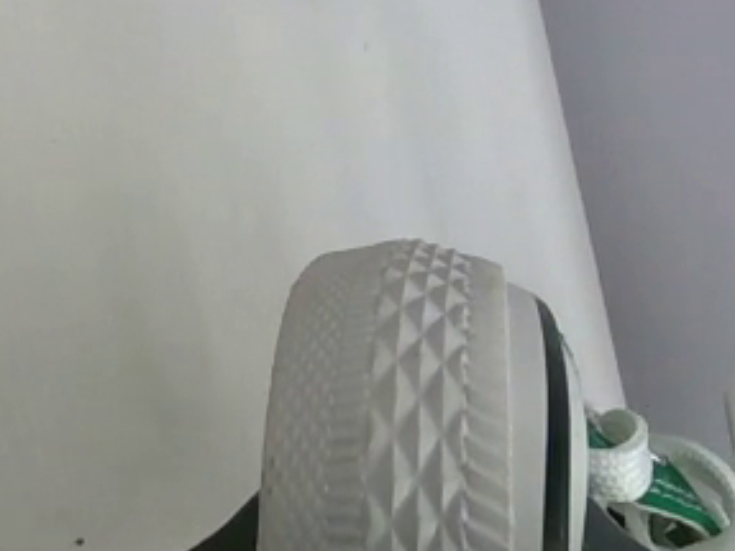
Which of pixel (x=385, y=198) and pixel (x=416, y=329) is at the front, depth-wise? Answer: pixel (x=416, y=329)
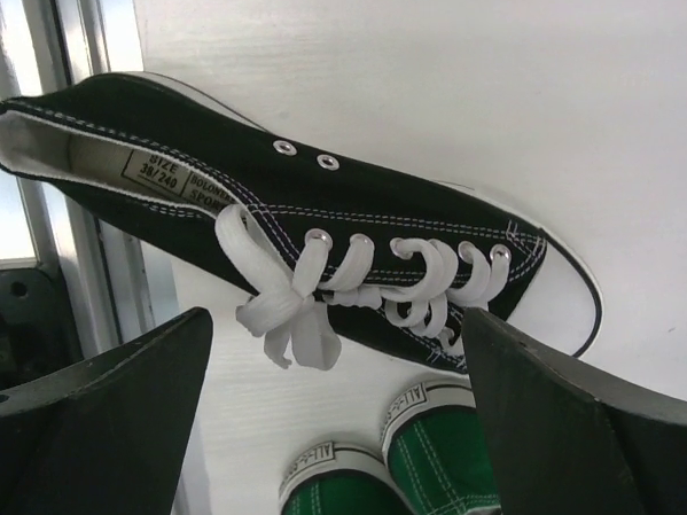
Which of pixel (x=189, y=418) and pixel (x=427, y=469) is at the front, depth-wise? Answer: pixel (x=189, y=418)
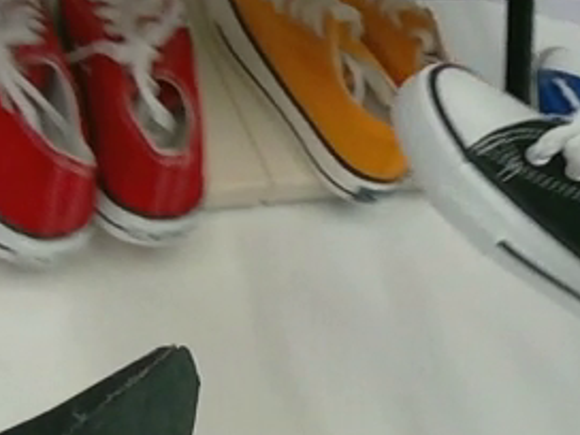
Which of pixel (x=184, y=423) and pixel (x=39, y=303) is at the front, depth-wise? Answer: pixel (x=184, y=423)
